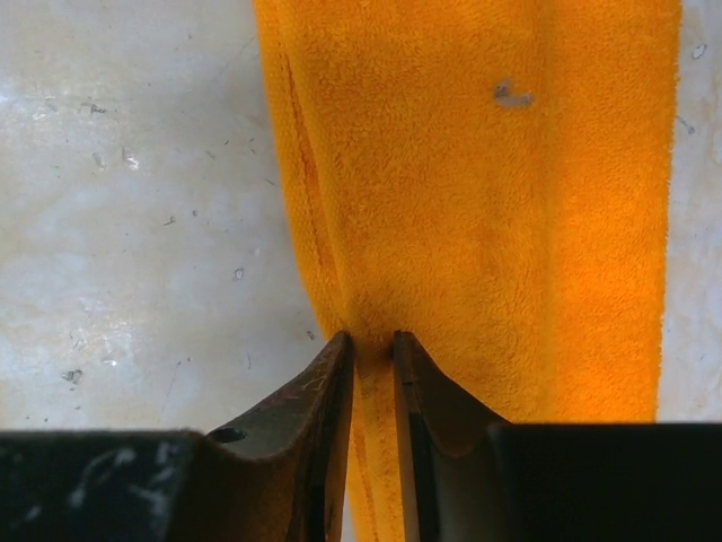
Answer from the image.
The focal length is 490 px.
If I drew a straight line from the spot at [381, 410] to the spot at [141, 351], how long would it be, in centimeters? About 7.3 centimeters.
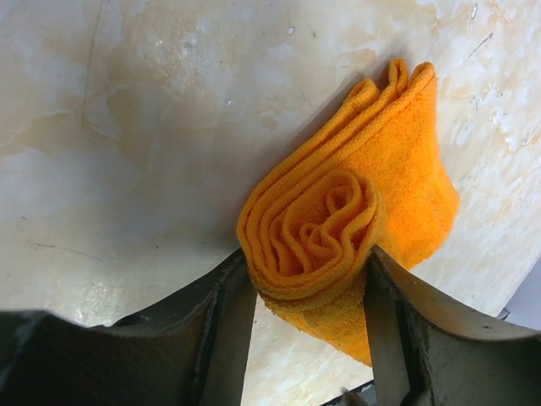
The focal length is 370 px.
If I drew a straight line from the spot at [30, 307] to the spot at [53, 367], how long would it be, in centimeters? About 8.8 centimeters.
